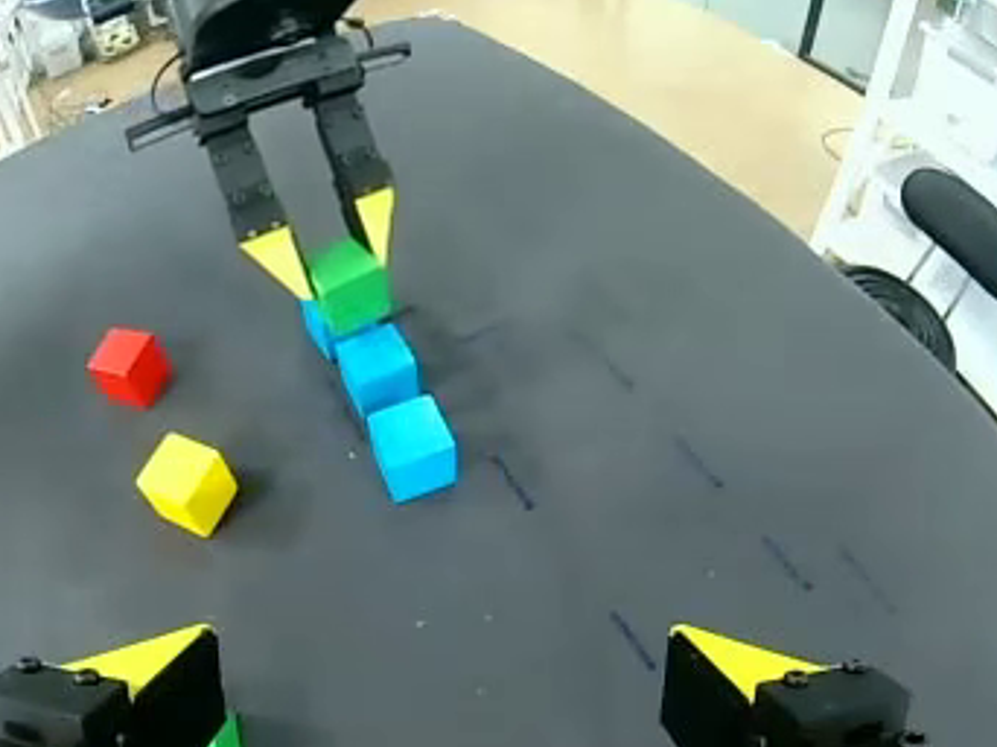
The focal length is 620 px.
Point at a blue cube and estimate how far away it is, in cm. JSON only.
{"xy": [418, 453], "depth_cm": 25.2}
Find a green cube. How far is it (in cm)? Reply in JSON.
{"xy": [345, 278], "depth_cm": 26.0}
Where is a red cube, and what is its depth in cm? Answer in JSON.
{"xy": [132, 369], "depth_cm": 28.6}
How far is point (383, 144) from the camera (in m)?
0.460
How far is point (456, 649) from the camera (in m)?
0.232
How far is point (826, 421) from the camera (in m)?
0.296
